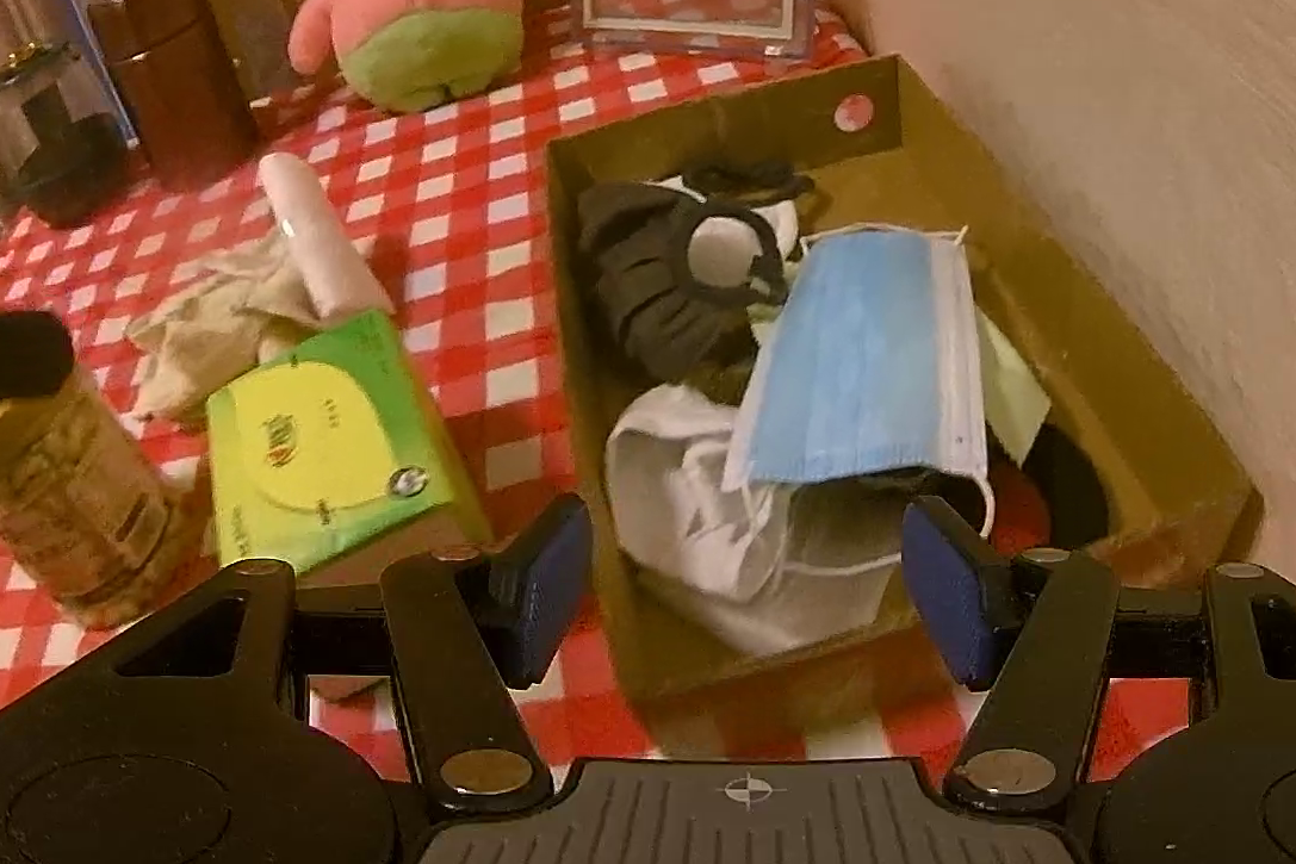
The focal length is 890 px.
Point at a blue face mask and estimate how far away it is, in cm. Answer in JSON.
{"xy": [864, 378], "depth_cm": 32.5}
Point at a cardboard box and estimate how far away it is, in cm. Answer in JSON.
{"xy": [911, 162], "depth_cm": 51.9}
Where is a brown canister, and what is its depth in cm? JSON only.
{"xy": [155, 28], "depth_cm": 58.3}
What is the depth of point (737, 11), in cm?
63.7
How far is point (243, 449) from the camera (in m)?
0.306
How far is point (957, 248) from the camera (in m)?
0.417
